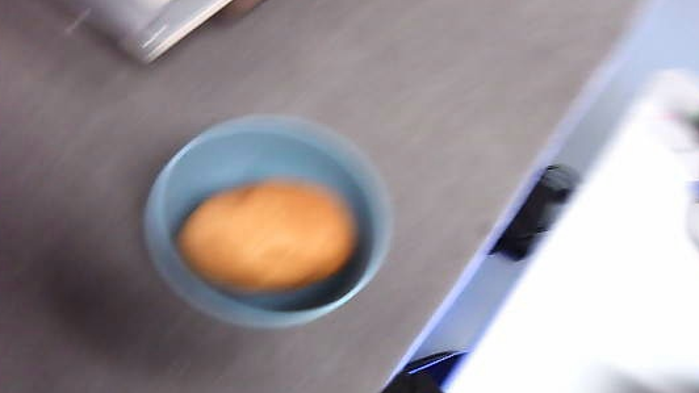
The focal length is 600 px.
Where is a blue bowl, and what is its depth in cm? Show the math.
Location: (241, 151)
Endpoints: (145, 222), (389, 222)
Span in pixels = 389 − 145 = 244 px
Real span ≈ 12.6 cm
Distance = focal length × real span ÷ span in pixels = 600 × 12.6 ÷ 244 = 31.0 cm
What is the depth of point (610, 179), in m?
0.458
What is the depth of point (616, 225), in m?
0.444
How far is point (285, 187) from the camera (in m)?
0.331
